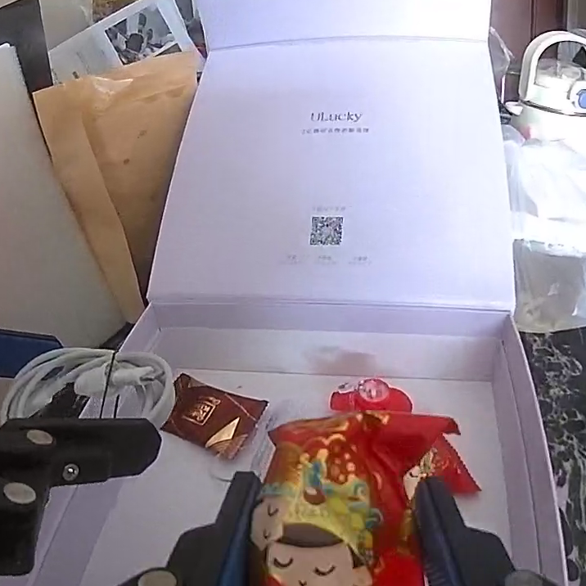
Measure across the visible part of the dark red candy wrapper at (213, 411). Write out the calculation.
Real size ≈ 3.7 cm
Endpoints: (202, 448), (221, 389)
Apparent size = sqrt((221 - 202)^2 + (448 - 389)^2) = 62 px
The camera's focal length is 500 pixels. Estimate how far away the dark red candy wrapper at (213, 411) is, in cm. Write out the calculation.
Distance from the camera = focal length * real size / apparent size = 500 * 3.7 / 62 = 29.8 cm
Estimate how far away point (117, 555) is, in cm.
23.2
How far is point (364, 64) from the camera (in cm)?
32.9
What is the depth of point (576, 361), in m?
0.328
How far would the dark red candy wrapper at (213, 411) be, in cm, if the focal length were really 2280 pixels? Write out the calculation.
Distance from the camera = focal length * real size / apparent size = 2280 * 3.7 / 62 = 136.1 cm
